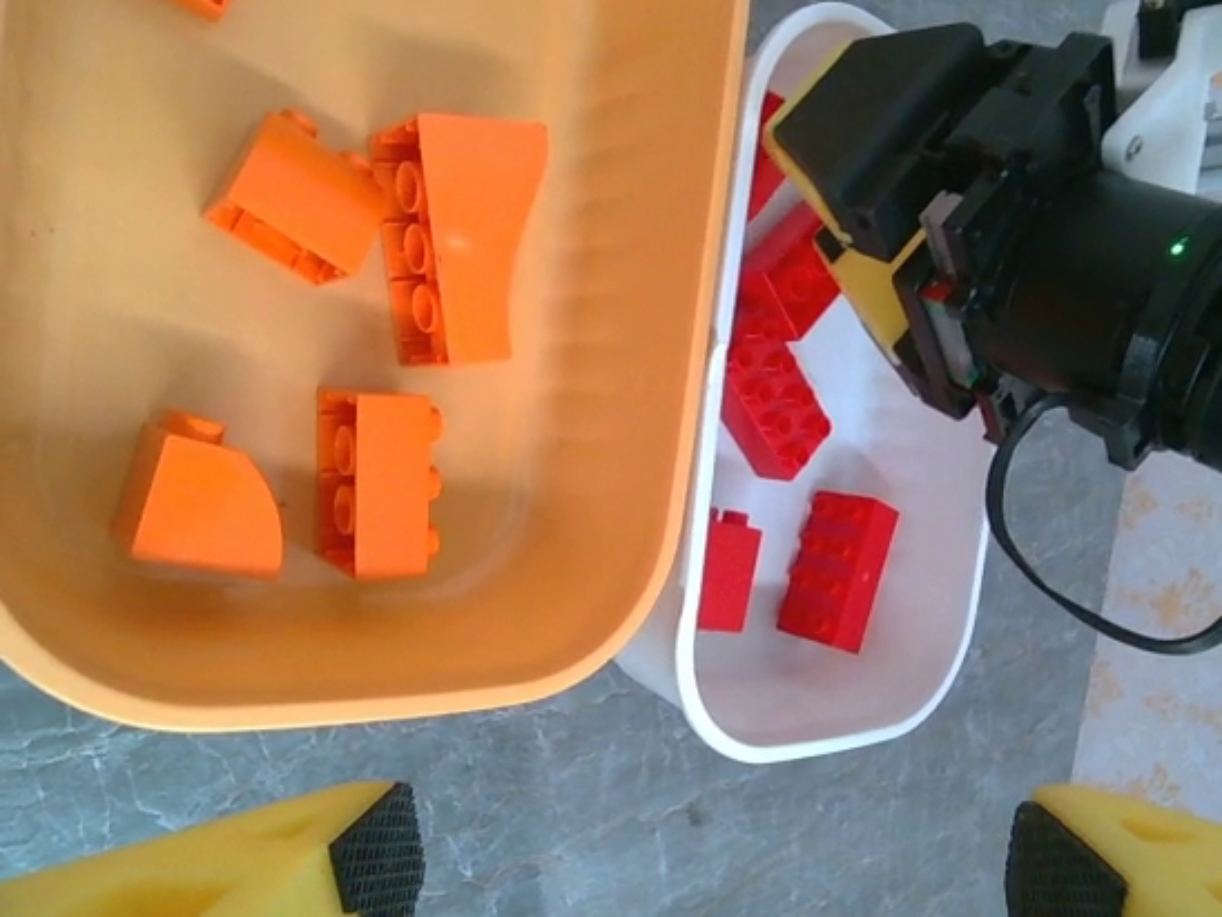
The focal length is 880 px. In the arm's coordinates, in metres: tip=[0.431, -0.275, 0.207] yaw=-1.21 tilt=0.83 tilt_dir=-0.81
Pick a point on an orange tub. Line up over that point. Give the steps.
Orange tub: at (647, 297)
Spot straight below the gripper: (250, 580)
Offset right in the picture ≈ 0.112 m
Offset up in the picture ≈ 0.067 m
Picture right, in the arm's axes = (cos(yaw), sin(yaw)) = (cos(-1.21), sin(-1.21)) = (0.353, -0.936)
Picture up, in the arm's axes = (-sin(yaw), cos(yaw)) = (0.936, 0.353)
Move = offset right * picture right + offset up * picture up = 0.112 * (0.353, -0.936) + 0.067 * (0.936, 0.353) = (0.102, -0.081) m
Target = tip + move = (0.431, -0.275) + (0.102, -0.081) = (0.533, -0.356) m
Distance to move = sqrt(0.102^2 + (-0.081)^2) = 0.130 m
Lined up before moving (within 0.02 m)? 0.130 >= 0.02, so no
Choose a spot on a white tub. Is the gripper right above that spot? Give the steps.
White tub: at (803, 746)
Spot straight below the gripper: (250, 580)
Offset right in the picture ≈ 0.157 m
Offset up in the picture ≈ -0.082 m
Picture right, in the arm's axes = (cos(yaw), sin(yaw)) = (cos(-1.21), sin(-1.21)) = (0.353, -0.936)
Picture up, in the arm's axes = (-sin(yaw), cos(yaw)) = (0.936, 0.353)
Move = offset right * picture right + offset up * picture up = 0.157 * (0.353, -0.936) + (-0.082) * (0.936, 0.353) = (-0.021, -0.176) m
Target = tip + move = (0.431, -0.275) + (-0.021, -0.176) = (0.410, -0.451) m
Distance to move = sqrt((-0.021)^2 + (-0.176)^2) = 0.177 m
Lined up (within 0.02 m)? 0.177 >= 0.02, so no
